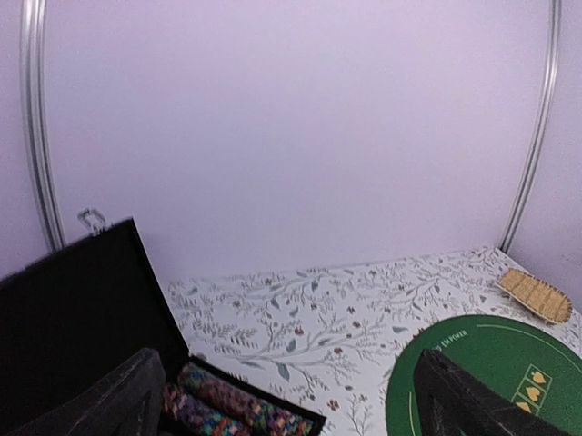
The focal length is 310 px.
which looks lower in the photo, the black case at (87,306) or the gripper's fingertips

the gripper's fingertips

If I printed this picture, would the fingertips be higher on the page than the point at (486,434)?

yes

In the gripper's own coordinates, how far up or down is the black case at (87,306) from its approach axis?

down by 0.120 metres

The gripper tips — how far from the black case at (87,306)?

0.284 metres

